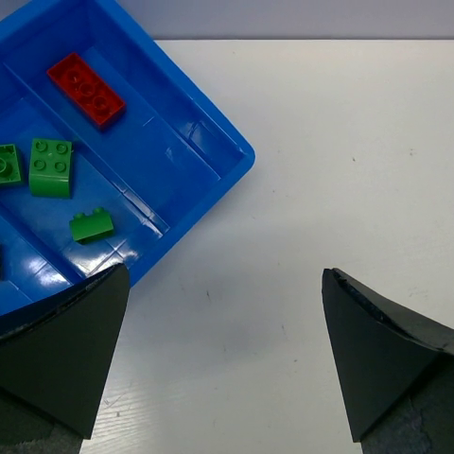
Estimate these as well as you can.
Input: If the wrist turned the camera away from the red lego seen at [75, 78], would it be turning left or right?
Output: right
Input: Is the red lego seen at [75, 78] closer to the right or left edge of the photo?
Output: left
